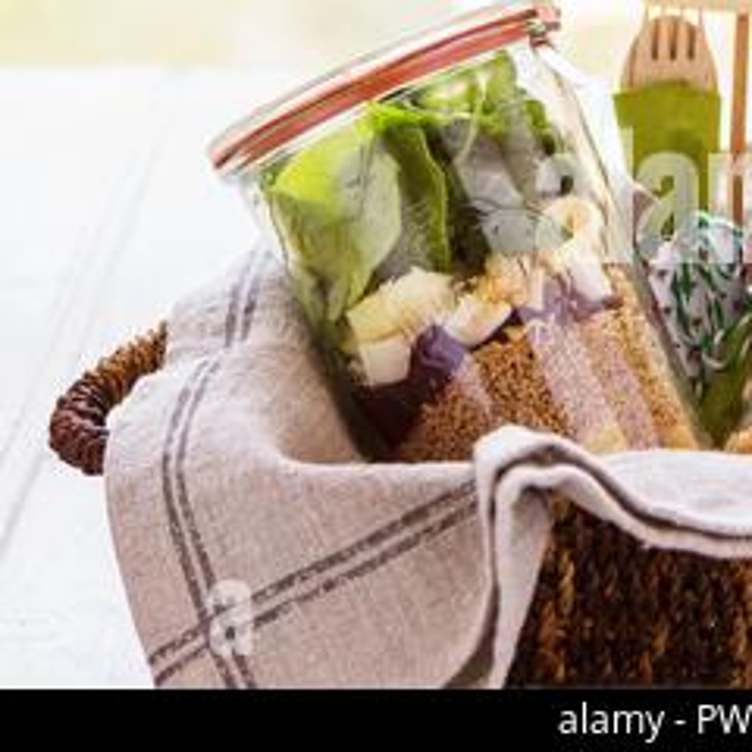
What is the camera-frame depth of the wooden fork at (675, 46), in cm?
108.0
